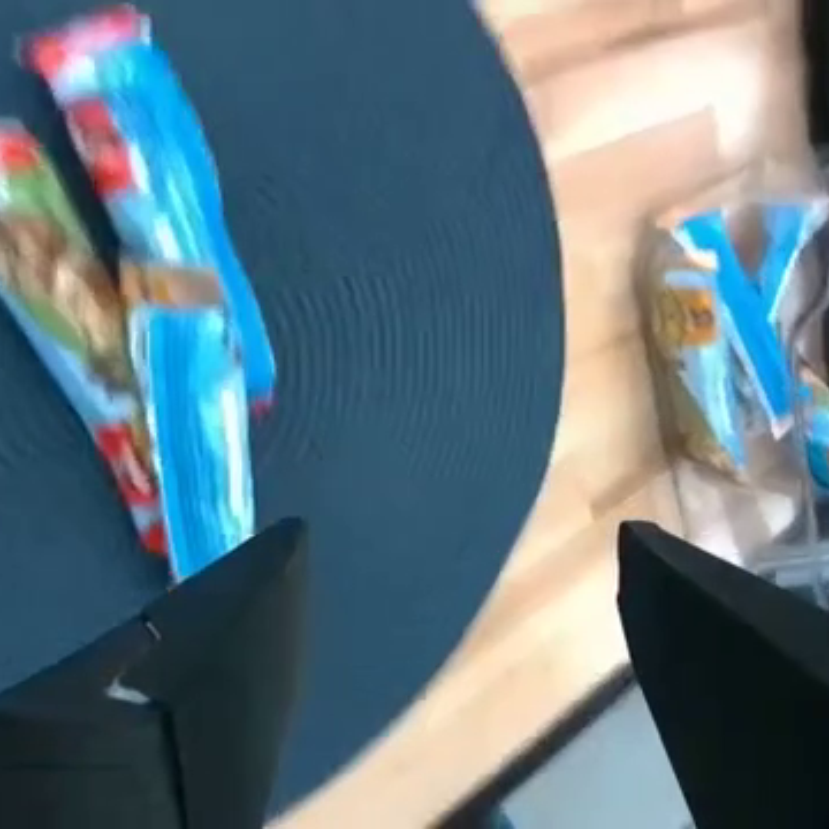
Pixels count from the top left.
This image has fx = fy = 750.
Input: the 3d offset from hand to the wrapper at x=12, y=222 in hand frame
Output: left by 115 mm, up by 38 mm, forward by 111 mm
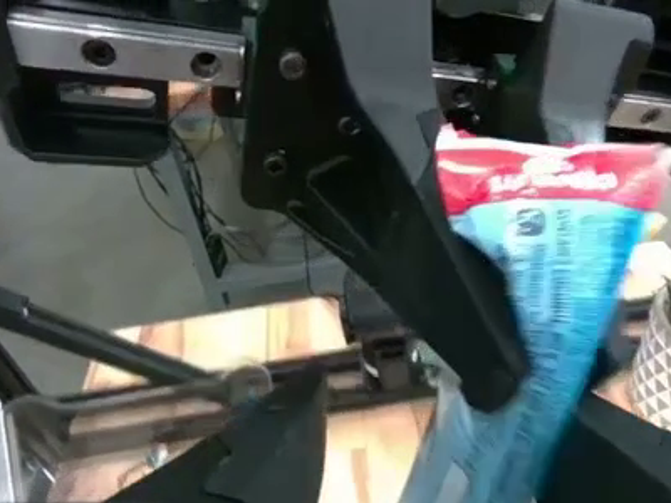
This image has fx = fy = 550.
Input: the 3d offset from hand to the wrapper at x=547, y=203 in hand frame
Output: right by 15 mm, up by 40 mm, back by 14 mm
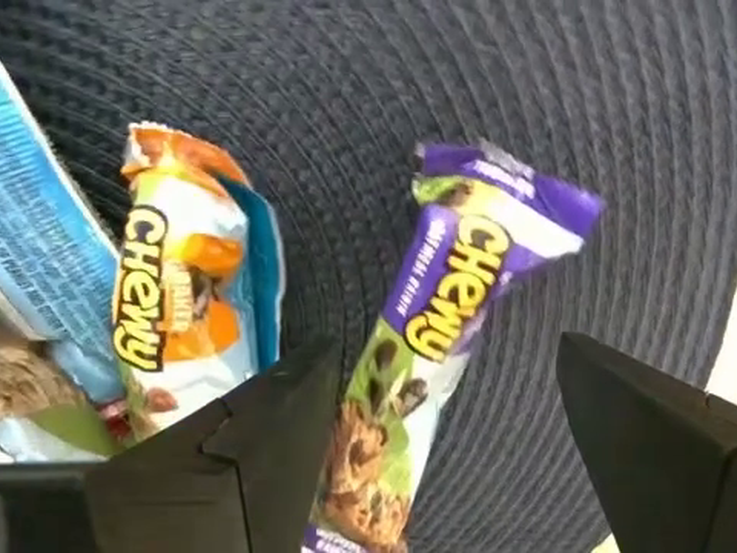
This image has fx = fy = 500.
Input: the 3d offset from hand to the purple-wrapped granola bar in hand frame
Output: right by 9 mm, up by 30 mm, forward by 4 mm
